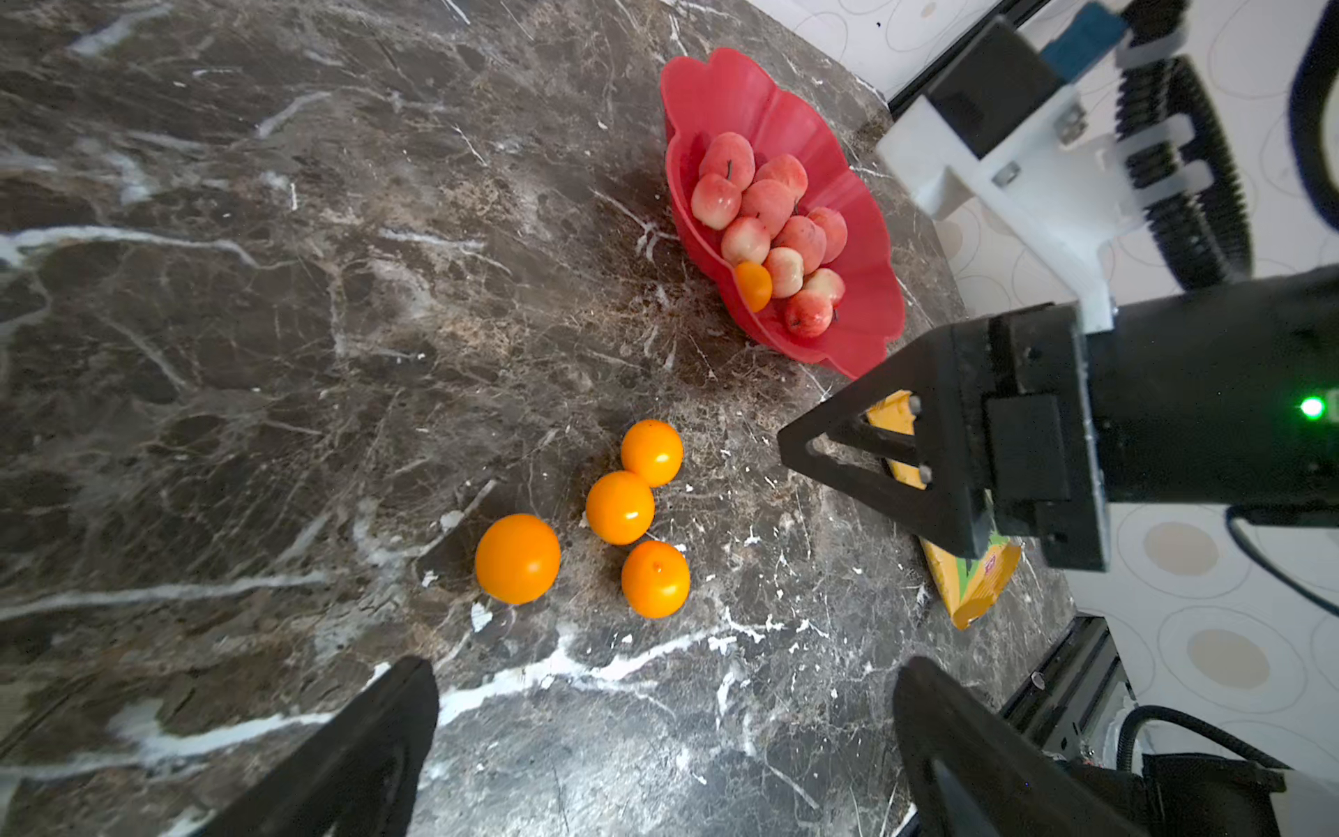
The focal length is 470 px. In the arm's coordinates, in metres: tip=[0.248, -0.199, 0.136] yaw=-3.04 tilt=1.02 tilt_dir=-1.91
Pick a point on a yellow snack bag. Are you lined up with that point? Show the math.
Yellow snack bag: at (969, 582)
Spot straight below the gripper: (485, 659)
Error right in the picture ≈ 0.383 m
Error up in the picture ≈ 0.044 m
Picture right, in the arm's axes = (cos(yaw), sin(yaw)) = (cos(-3.04), sin(-3.04)) = (-0.995, -0.101)
Picture up, in the arm's axes = (-sin(yaw), cos(yaw)) = (0.101, -0.995)
Move = error right * picture right + error up * picture up = 0.383 * (-0.995, -0.101) + 0.044 * (0.101, -0.995) = (-0.377, -0.082) m
New position = tip + move = (0.248, -0.199) + (-0.377, -0.082) = (-0.129, -0.281) m
Length of the move = sqrt((-0.377)^2 + (-0.082)^2) = 0.386 m
Lined up (within 0.02 m)? 0.386 >= 0.02, so no
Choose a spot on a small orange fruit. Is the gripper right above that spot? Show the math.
Small orange fruit: at (518, 545)
Spot straight below the gripper: (485, 659)
Error right in the picture ≈ -0.001 m
Error up in the picture ≈ 0.038 m
Picture right, in the arm's axes = (cos(yaw), sin(yaw)) = (cos(-3.04), sin(-3.04)) = (-0.995, -0.101)
Picture up, in the arm's axes = (-sin(yaw), cos(yaw)) = (0.101, -0.995)
Move = error right * picture right + error up * picture up = -0.001 * (-0.995, -0.101) + 0.038 * (0.101, -0.995) = (0.005, -0.038) m
New position = tip + move = (0.248, -0.199) + (0.005, -0.038) = (0.253, -0.237) m
Length of the move = sqrt(0.005^2 + (-0.038)^2) = 0.038 m
Lined up (within 0.02 m)? 0.038 >= 0.02, so no
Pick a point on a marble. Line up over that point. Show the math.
Marble: at (356, 298)
Spot straight below the gripper: (485, 659)
Error right in the picture ≈ -0.076 m
Error up in the picture ≈ 0.134 m
Picture right, in the arm's axes = (cos(yaw), sin(yaw)) = (cos(-3.04), sin(-3.04)) = (-0.995, -0.101)
Picture up, in the arm's axes = (-sin(yaw), cos(yaw)) = (0.101, -0.995)
Move = error right * picture right + error up * picture up = -0.076 * (-0.995, -0.101) + 0.134 * (0.101, -0.995) = (0.089, -0.126) m
New position = tip + move = (0.248, -0.199) + (0.089, -0.126) = (0.337, -0.325) m
Length of the move = sqrt(0.089^2 + (-0.126)^2) = 0.154 m
Lined up before the move (within 0.02 m)? 0.154 >= 0.02, so no
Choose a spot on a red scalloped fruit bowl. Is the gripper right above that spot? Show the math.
Red scalloped fruit bowl: at (718, 97)
Spot straight below the gripper: (485, 659)
Error right in the picture ≈ 0.108 m
Error up in the picture ≈ 0.356 m
Picture right, in the arm's axes = (cos(yaw), sin(yaw)) = (cos(-3.04), sin(-3.04)) = (-0.995, -0.101)
Picture up, in the arm's axes = (-sin(yaw), cos(yaw)) = (0.101, -0.995)
Move = error right * picture right + error up * picture up = 0.108 * (-0.995, -0.101) + 0.356 * (0.101, -0.995) = (-0.072, -0.365) m
New position = tip + move = (0.248, -0.199) + (-0.072, -0.365) = (0.176, -0.564) m
Length of the move = sqrt((-0.072)^2 + (-0.365)^2) = 0.372 m
Lined up (within 0.02 m)? 0.372 >= 0.02, so no
